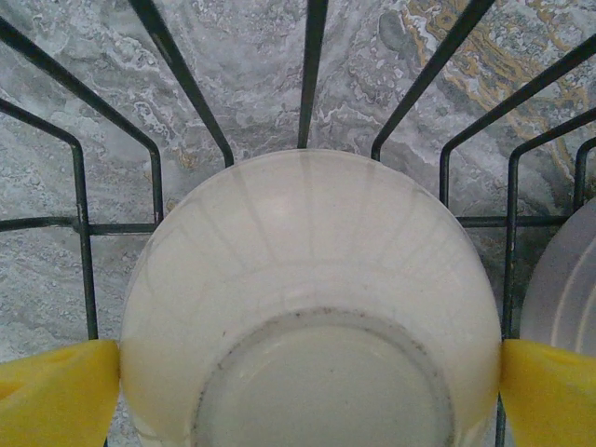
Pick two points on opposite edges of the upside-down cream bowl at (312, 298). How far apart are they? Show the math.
True size ≈ 8.8 cm
Opposite edges: (127, 298), (494, 298)
Size in the image = 494 - 127 = 367 px
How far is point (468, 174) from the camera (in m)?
0.153
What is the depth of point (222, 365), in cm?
6.9
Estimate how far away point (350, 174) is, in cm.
8.4
